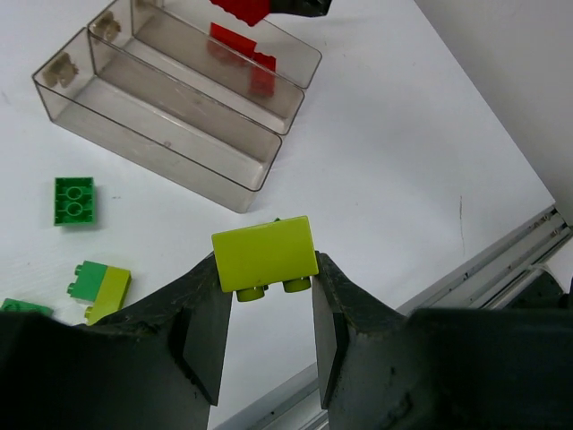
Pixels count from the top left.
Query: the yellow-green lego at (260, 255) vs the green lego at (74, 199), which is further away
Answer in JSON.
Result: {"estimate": "green lego"}
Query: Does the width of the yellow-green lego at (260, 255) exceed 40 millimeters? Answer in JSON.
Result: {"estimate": false}
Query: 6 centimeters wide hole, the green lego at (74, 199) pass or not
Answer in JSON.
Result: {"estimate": true}
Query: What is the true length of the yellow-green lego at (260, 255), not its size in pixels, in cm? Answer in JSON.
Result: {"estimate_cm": 3.2}
